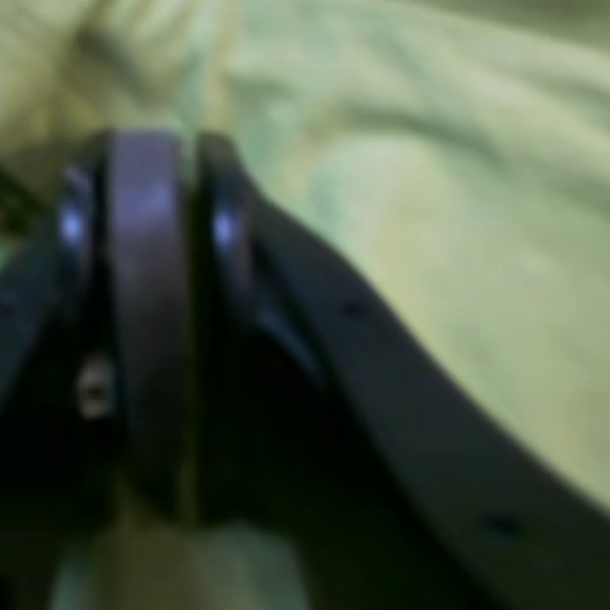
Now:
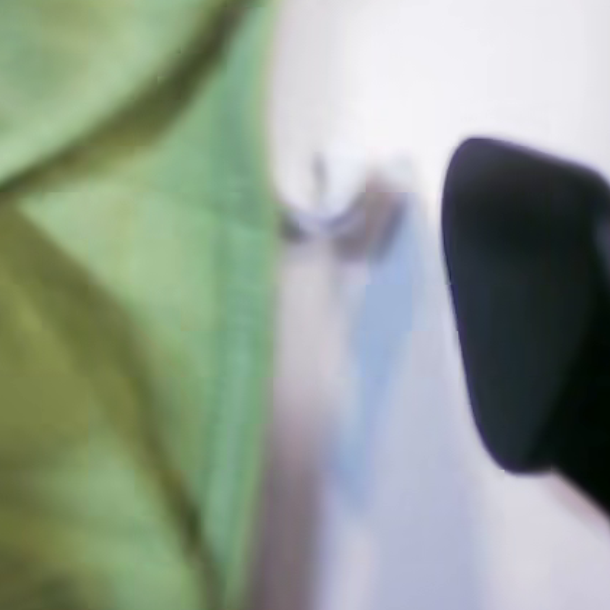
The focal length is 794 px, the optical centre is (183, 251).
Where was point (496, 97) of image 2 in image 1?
out of view
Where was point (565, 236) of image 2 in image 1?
out of view
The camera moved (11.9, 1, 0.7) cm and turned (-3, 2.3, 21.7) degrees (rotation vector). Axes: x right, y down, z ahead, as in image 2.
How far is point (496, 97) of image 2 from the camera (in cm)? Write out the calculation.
Match in image 1: out of view, so can't triangulate
Depth ≈ 12.6 cm
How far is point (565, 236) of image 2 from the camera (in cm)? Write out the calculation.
Match in image 1: out of view, so can't triangulate
Depth ≈ 6.9 cm
